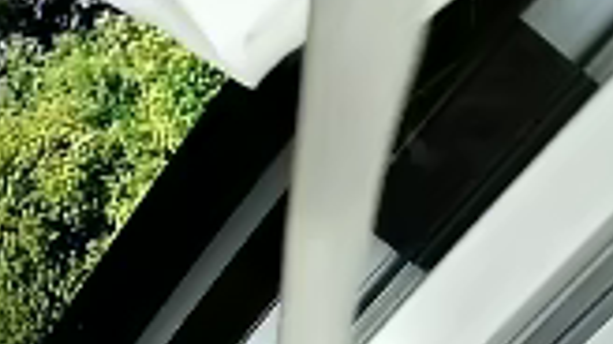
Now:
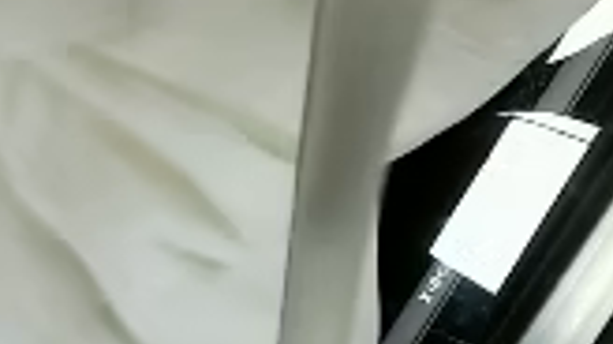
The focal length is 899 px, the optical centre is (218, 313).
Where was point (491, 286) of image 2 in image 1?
out of view
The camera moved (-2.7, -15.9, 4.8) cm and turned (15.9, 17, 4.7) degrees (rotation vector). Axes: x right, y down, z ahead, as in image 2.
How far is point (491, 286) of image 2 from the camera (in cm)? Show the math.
In image 1: out of view, so can't triangulate
Estimated depth ≈ 29.6 cm
